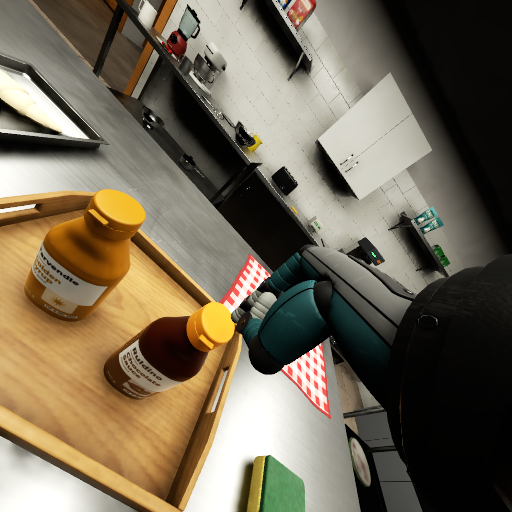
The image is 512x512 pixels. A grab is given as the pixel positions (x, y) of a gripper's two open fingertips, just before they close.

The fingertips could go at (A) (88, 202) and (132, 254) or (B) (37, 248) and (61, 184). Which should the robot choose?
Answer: A

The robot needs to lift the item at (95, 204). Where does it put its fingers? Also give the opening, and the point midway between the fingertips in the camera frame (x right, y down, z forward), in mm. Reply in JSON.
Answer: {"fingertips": [[49, 208], [147, 253]], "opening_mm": 73, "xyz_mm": [-132, -19, 161]}

